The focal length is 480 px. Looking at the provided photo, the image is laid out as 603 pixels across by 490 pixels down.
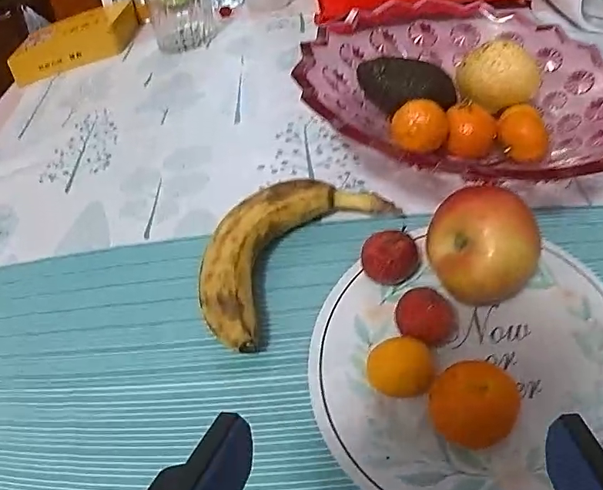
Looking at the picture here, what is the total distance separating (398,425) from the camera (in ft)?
0.755

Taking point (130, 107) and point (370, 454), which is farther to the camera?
point (130, 107)

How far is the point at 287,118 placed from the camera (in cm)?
41.4

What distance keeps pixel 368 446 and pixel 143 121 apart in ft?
1.215

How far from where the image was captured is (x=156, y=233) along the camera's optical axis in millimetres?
343

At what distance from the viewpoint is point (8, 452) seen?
0.245 metres

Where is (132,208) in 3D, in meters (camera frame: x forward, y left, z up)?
(0.365, 0.137, 0.031)

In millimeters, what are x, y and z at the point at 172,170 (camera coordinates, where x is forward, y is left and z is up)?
(388, 109, 63)

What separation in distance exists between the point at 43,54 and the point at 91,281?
433mm

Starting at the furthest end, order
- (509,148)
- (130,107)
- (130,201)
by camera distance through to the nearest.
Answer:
1. (130,107)
2. (130,201)
3. (509,148)

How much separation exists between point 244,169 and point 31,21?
5.829 ft

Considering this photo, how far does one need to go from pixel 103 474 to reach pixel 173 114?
0.331 meters

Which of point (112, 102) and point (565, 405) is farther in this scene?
point (112, 102)

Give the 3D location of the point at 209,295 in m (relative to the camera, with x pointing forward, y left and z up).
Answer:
(0.268, 0.054, -0.028)

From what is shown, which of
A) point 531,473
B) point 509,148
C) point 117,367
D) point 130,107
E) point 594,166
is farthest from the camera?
point 130,107

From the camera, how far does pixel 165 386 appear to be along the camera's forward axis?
263mm

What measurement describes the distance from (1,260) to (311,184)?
0.908 feet

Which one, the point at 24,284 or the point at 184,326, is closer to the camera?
the point at 184,326

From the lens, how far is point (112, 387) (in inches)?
10.49

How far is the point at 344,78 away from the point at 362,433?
27.7 centimetres

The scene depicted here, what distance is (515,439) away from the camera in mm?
214

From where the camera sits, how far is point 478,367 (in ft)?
0.697

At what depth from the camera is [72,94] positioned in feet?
1.709
